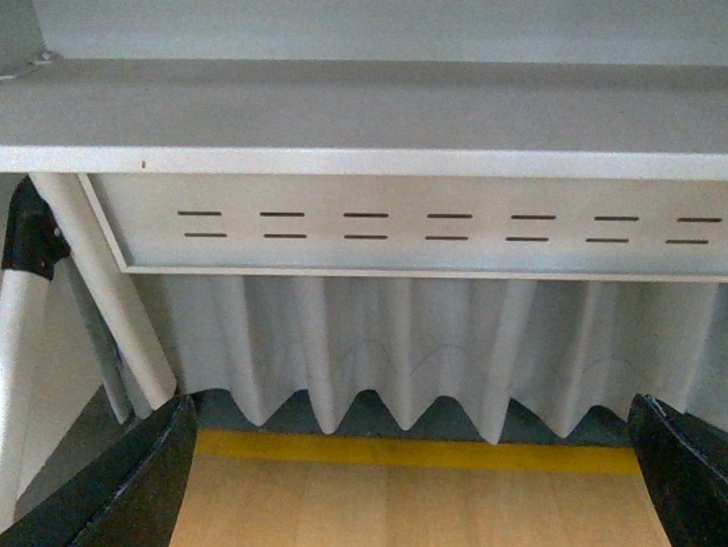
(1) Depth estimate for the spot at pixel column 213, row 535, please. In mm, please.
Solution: 678 mm, roughly.
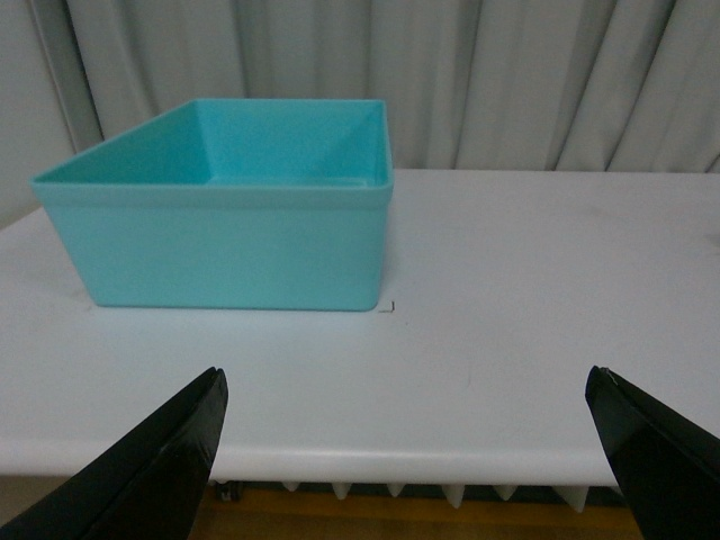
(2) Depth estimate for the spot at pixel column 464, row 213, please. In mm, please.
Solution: 563 mm, roughly.
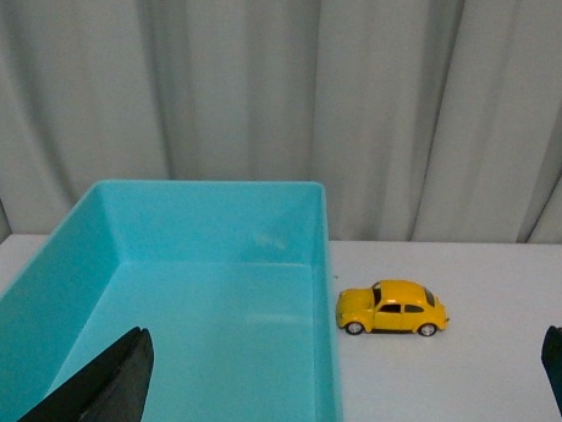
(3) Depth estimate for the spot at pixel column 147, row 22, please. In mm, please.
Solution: 472 mm, roughly.
